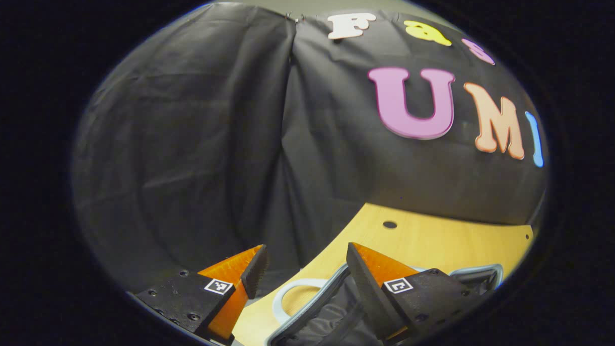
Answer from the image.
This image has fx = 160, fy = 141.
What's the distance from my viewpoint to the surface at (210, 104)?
45.8 cm

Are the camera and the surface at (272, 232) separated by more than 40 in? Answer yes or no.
no

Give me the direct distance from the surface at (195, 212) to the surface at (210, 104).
45.0 cm

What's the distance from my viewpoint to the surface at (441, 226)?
39.3 cm

